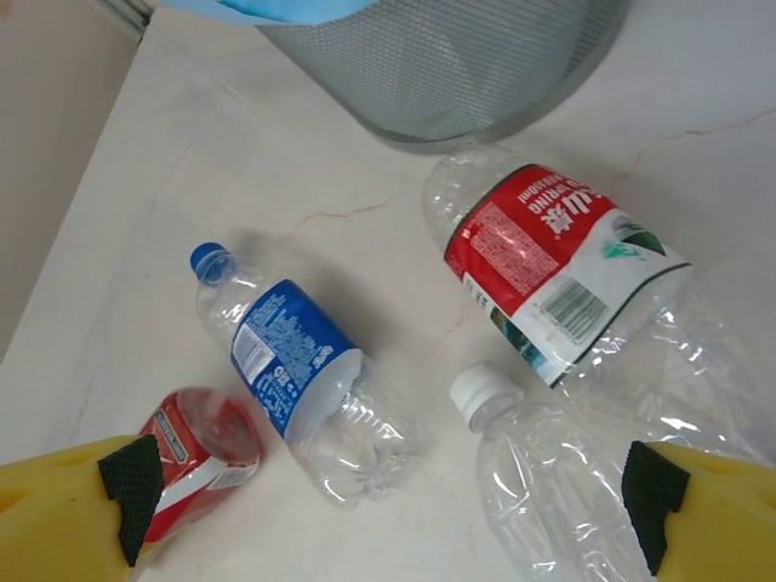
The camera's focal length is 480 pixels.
What direction should the gripper shift laterally to get closer to the white cap near (483,393)?

right

Someone wants to drag the red label near (534,249) to the blue cap near (210,262). Do they drag it right or left in the picture?

left

The red label near (534,249) stays put; to reach it, must the blue cap near (210,262) move farther from the camera or closer to it?

closer

is the blue cap near (210,262) closer to the camera than the white cap near (483,393) or farther? one word please

farther

Using the white cap near (483,393) as the origin, is the blue cap near (210,262) up or down along the image's vertical axis?

up

